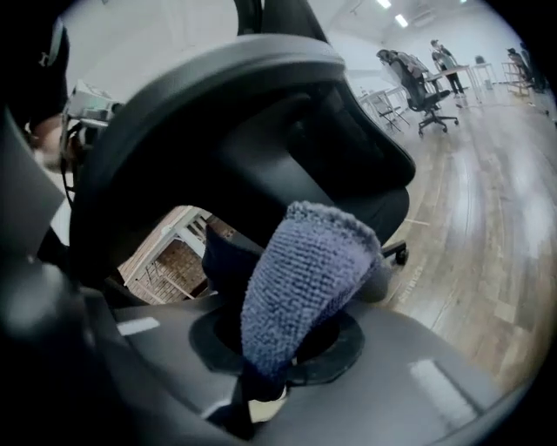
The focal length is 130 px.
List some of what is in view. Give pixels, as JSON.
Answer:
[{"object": "blue knitted cloth", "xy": [305, 270]}]

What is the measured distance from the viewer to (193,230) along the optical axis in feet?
4.282

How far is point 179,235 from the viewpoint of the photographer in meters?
0.877

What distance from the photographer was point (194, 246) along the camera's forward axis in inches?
35.31

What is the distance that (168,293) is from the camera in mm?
1406

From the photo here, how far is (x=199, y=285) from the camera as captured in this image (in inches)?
59.90

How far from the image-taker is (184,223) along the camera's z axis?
839 mm

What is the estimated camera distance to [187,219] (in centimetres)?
84.3
